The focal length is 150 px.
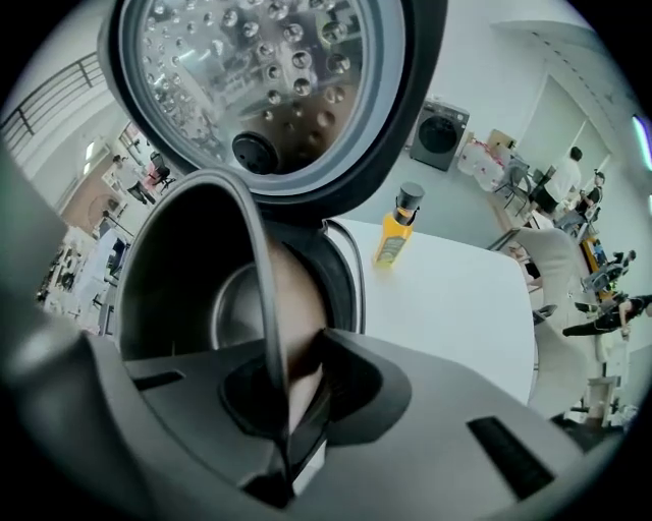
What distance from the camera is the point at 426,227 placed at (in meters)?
1.357

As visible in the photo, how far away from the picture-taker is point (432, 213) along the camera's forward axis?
1416mm

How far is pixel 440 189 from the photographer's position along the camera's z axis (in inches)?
61.92

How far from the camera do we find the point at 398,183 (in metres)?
1.654

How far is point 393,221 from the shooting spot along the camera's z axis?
24.8cm

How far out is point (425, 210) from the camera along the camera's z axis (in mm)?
1441

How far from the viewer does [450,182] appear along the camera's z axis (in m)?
1.631

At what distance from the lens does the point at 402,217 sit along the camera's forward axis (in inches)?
9.11

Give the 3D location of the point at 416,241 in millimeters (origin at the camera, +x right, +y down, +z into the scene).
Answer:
(255, -38, 389)

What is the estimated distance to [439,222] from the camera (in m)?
1.367
